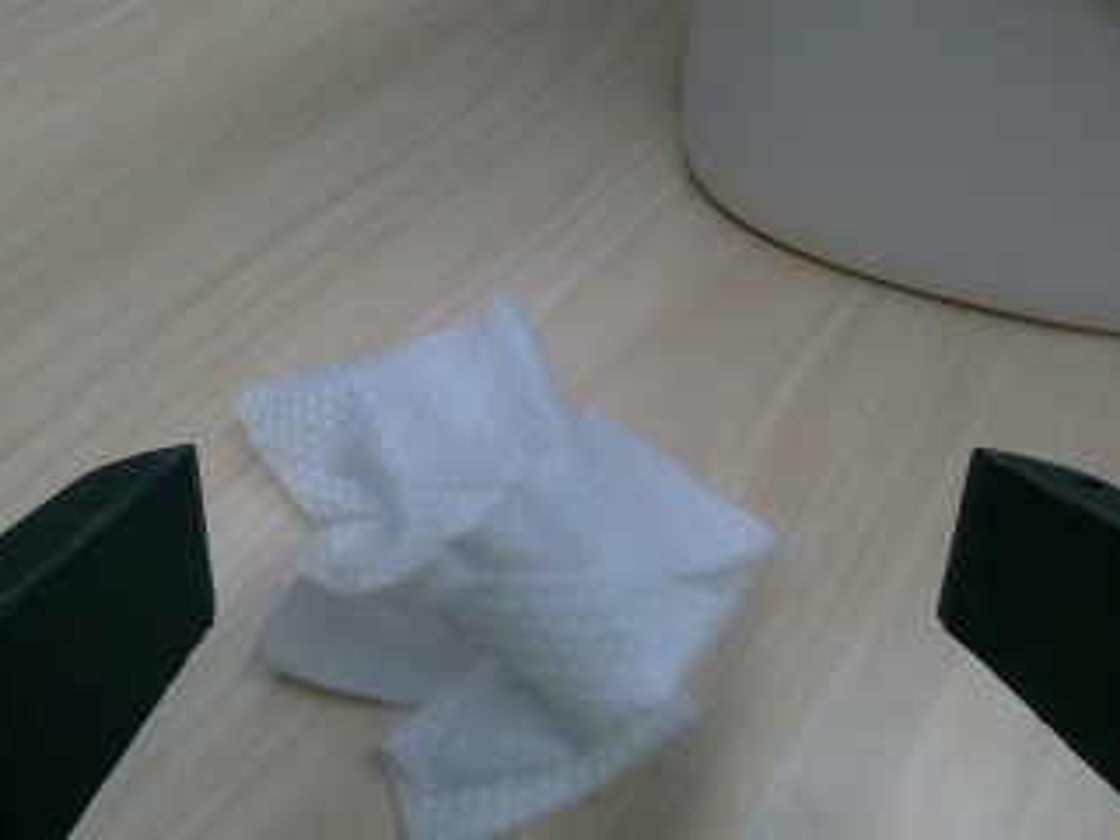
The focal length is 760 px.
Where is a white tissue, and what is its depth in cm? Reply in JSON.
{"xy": [526, 568], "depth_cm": 12.5}
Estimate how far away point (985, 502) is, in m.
0.08
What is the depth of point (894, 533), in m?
0.17
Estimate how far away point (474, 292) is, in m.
0.21
